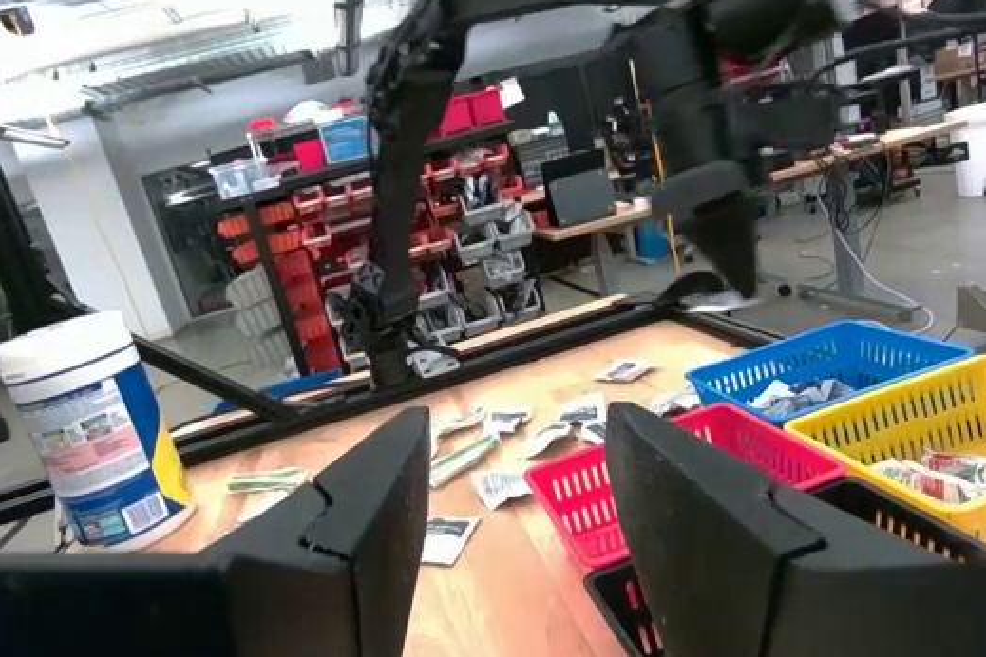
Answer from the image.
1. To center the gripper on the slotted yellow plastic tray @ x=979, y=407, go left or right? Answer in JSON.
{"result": "right"}
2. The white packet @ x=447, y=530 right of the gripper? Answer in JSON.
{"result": false}
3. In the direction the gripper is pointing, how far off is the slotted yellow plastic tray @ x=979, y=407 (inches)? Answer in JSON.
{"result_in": 9.9}
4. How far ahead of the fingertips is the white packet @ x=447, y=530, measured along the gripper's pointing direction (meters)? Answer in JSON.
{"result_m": 0.278}
